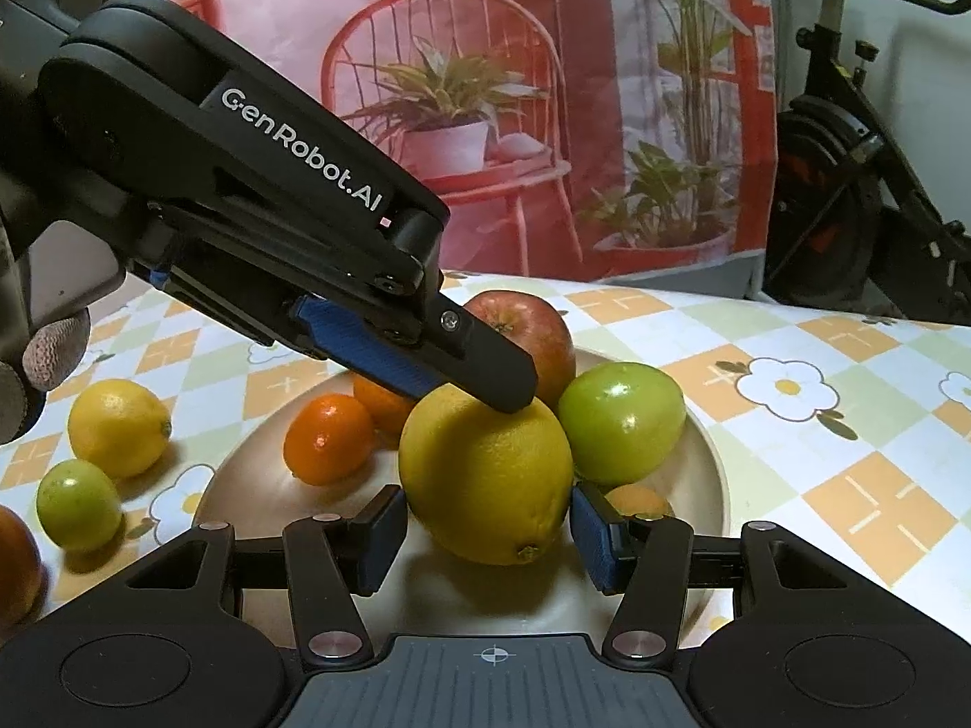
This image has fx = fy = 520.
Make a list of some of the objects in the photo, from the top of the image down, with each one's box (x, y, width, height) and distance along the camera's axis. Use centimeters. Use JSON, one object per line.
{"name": "red apple", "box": [464, 290, 112, 120], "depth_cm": 19.8}
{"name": "green apple", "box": [558, 363, 128, 123], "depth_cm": 17.0}
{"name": "beige plate", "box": [194, 373, 534, 274], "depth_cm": 16.4}
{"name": "orange tangerine", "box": [353, 374, 62, 65], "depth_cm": 21.6}
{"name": "orange tangerine", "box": [283, 394, 92, 92], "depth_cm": 20.0}
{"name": "green lime", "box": [36, 459, 87, 94], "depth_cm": 17.5}

